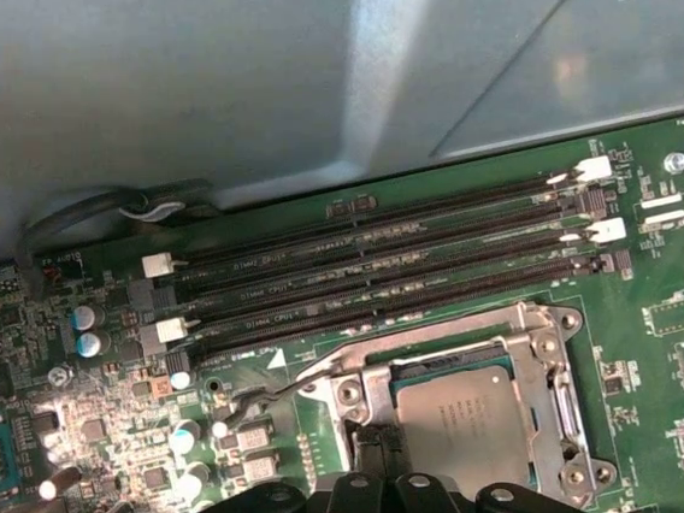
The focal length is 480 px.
Input: how about the spot at pixel [294, 16], is it farther than 0.04 metres from the camera
Output: yep
Input: how about the silvery cpu cover at [546, 377], is it farther than 0.13 metres from the camera
Output: yep
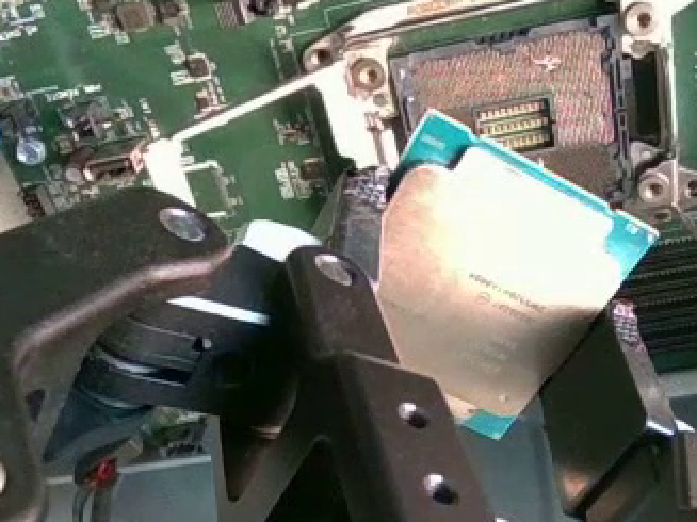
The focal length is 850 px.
Input: how about the spot at pixel [282, 254], is it farther than 0.054 metres from the camera
Output: yep
Input: how about the cpu at [512, 275], is it farther than 0.3 metres from the camera
Output: nope
